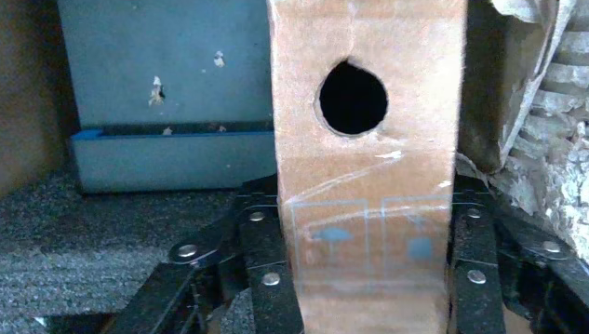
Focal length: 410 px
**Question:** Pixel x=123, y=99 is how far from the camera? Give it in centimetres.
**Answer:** 27.6 cm.

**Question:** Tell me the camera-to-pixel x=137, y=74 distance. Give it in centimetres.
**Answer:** 27.1 cm.

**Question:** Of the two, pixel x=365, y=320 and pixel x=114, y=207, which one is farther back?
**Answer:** Pixel x=114, y=207.

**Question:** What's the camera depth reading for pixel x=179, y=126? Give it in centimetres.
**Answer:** The camera is 28.0 cm from pixel x=179, y=126.

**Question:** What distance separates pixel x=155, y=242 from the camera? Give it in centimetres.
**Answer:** 21.9 cm from the camera.

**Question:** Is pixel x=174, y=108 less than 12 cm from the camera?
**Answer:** no

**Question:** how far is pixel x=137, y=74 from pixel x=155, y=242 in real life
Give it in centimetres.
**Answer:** Somewhere around 11.5 cm.

